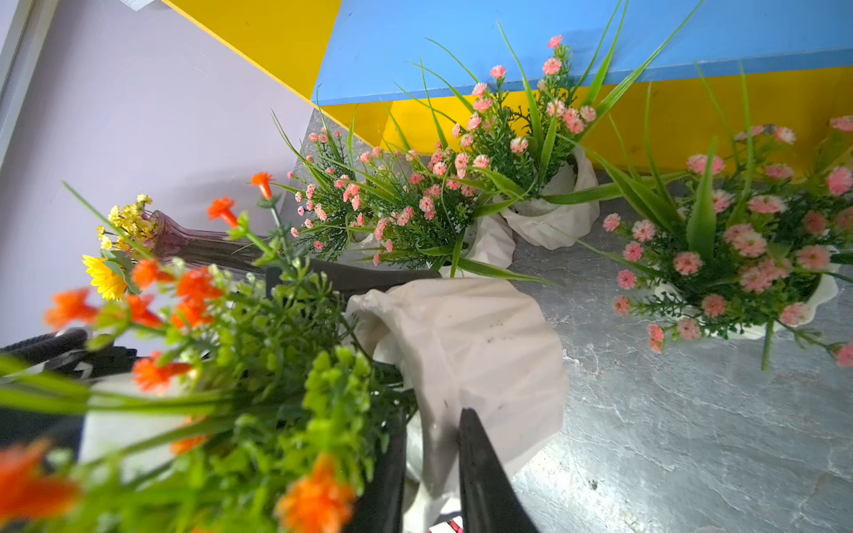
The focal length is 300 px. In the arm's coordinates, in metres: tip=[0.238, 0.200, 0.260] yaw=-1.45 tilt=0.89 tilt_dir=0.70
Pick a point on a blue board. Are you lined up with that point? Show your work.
Blue board: pixel (774, 36)
Where the gripper would land if lowered straight down: (430, 429)
Gap right in the picture ~ 0.131 m
Gap up in the picture ~ 0.160 m
Picture right, in the arm's axes = (cos(yaw), sin(yaw)) = (cos(-1.45), sin(-1.45)) = (0.121, -0.993)
Picture up, in the arm's axes = (-sin(yaw), cos(yaw)) = (0.993, 0.121)
Move = gap right * picture right + gap up * picture up = 0.131 * (0.121, -0.993) + 0.160 * (0.993, 0.121) = (0.175, -0.111) m
New position = tip + move = (0.238, 0.200) + (0.175, -0.111) = (0.413, 0.089) m
Length of the move = sqrt(0.175**2 + (-0.111)**2) = 0.207 m
Lined up (within 0.02 m)? 0.207 >= 0.02, so no
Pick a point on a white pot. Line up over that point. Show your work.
White pot: pixel (549, 224)
Where the gripper would land if lowered straight down: (430, 429)
Gap right in the picture ~ 0.005 m
Gap up in the picture ~ 0.120 m
Picture right, in the arm's axes = (cos(yaw), sin(yaw)) = (cos(-1.45), sin(-1.45)) = (0.121, -0.993)
Picture up, in the arm's axes = (-sin(yaw), cos(yaw)) = (0.993, 0.121)
Move = gap right * picture right + gap up * picture up = 0.005 * (0.121, -0.993) + 0.120 * (0.993, 0.121) = (0.120, 0.010) m
New position = tip + move = (0.238, 0.200) + (0.120, 0.010) = (0.358, 0.210) m
Length of the move = sqrt(0.120**2 + 0.010**2) = 0.120 m
Lined up to begin with (within 0.02 m)? 0.120 >= 0.02, so no
